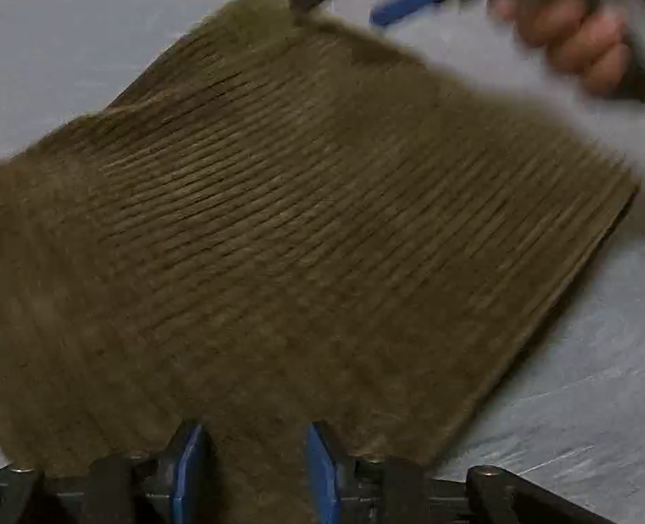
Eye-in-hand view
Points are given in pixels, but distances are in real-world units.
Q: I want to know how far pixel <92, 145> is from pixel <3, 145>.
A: Close to 22.2 centimeters.
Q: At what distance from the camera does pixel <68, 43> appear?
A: Roughly 50.3 centimeters.
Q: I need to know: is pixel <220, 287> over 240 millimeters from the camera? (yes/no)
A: No.
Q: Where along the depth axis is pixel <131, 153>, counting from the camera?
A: 21.7 centimeters.
